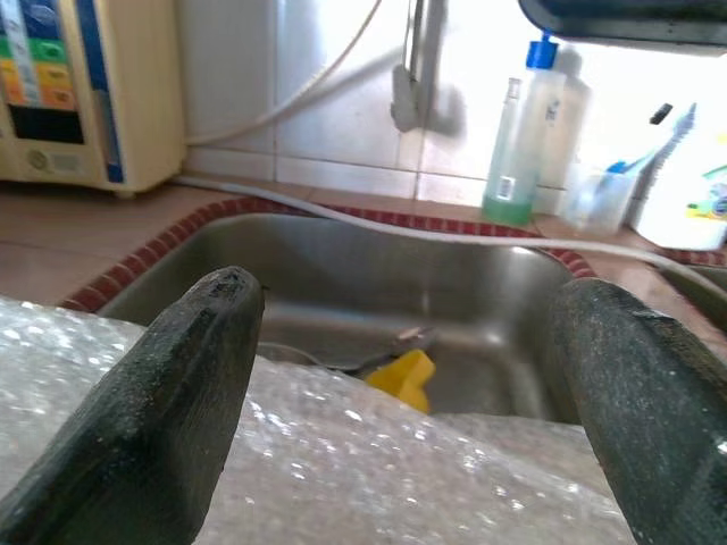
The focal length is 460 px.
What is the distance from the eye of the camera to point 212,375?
7.1 centimetres

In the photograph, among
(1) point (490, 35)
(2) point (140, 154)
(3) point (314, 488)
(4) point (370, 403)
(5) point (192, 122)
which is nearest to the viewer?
(3) point (314, 488)

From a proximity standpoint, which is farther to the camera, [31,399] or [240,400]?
[31,399]

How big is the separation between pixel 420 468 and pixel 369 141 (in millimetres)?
477

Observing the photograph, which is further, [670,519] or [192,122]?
[192,122]

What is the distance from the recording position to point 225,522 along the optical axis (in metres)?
0.162

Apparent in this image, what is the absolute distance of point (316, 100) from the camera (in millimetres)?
573

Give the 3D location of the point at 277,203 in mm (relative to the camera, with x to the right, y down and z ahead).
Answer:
(-104, -75, 553)

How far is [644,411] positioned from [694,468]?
0.40 inches

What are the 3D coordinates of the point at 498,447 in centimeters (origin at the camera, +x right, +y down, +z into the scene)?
(5.9, 7.9, 19.3)

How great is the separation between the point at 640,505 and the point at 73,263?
41.7 centimetres

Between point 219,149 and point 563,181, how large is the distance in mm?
463

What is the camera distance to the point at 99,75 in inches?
16.48

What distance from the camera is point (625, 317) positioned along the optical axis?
79 millimetres

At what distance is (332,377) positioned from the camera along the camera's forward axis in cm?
21.2

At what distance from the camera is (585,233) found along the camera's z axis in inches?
21.22

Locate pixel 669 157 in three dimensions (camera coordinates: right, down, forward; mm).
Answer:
(353, -124, 510)

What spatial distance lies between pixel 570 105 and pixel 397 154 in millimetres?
220

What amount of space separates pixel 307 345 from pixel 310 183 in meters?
0.222

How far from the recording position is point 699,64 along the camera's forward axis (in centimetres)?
49.3

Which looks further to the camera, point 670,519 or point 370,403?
point 370,403

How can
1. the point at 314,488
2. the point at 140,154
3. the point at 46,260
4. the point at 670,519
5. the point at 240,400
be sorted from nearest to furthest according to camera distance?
the point at 670,519 < the point at 240,400 < the point at 314,488 < the point at 46,260 < the point at 140,154

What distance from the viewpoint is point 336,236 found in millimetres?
544
